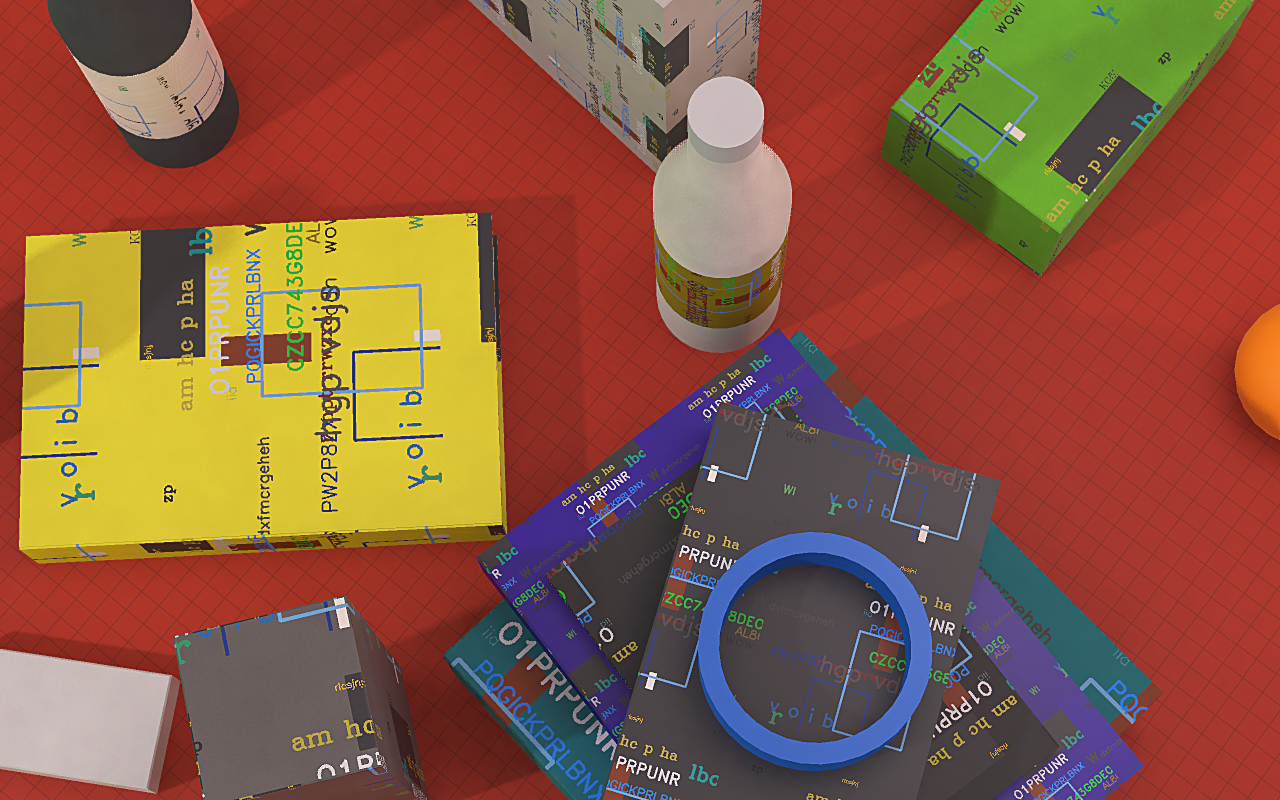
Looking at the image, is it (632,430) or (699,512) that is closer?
(699,512)

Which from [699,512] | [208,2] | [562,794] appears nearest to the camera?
[699,512]

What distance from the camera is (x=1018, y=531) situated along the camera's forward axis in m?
1.10

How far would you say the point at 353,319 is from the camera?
1.10 meters

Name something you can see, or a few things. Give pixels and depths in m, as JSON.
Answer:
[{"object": "bottle", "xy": [721, 222], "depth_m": 0.973}]

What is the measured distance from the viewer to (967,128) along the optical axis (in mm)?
1087

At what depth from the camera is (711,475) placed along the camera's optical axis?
96.7 centimetres

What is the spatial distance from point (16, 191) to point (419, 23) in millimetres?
217

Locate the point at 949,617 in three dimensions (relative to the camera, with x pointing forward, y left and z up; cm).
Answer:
(94.9, -12.6, -8.9)

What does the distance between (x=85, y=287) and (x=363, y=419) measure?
149 millimetres

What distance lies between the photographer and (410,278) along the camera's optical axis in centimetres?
110.5

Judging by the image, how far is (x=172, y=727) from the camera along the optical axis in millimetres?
1084

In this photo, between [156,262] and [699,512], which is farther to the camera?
[156,262]

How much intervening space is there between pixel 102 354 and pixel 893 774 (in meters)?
0.43

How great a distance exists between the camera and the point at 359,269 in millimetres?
1106

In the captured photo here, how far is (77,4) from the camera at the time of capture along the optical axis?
1001 millimetres

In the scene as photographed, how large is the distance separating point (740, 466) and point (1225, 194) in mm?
328

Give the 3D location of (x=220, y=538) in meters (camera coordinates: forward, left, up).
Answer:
(1.074, 0.193, -0.064)
